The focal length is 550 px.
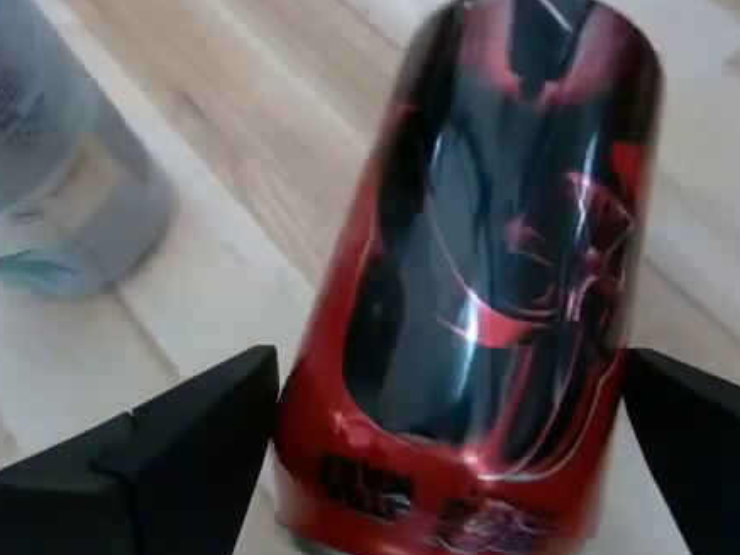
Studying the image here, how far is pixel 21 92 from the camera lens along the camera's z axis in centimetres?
11.6

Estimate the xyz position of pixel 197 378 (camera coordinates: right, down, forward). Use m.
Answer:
(-0.027, 0.016, 0.089)

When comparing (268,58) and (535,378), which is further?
(268,58)

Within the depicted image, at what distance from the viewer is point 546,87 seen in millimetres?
108

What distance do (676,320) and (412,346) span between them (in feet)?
0.374

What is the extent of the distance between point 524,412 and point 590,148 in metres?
0.053

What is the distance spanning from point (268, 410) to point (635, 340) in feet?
0.393

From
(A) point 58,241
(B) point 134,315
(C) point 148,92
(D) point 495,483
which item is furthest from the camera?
(C) point 148,92

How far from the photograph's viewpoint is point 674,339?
0.542 ft

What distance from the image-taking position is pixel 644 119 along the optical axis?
4.60 inches

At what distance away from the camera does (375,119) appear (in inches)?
7.29

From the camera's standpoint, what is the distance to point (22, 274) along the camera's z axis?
0.501 feet

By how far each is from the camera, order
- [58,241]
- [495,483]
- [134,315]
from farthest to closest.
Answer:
[134,315]
[58,241]
[495,483]

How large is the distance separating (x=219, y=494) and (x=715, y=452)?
73 mm

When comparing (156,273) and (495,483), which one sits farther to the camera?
(156,273)

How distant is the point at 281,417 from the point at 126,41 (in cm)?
17.2

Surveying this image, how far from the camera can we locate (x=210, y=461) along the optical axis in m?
0.079

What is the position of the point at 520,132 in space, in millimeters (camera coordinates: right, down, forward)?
(29, -28, 105)

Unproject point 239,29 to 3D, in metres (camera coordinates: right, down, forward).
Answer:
(-0.047, -0.091, 0.204)

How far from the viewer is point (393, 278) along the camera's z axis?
100 mm

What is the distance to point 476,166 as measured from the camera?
103 millimetres

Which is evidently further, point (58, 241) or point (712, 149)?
point (712, 149)

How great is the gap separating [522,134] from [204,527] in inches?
3.39
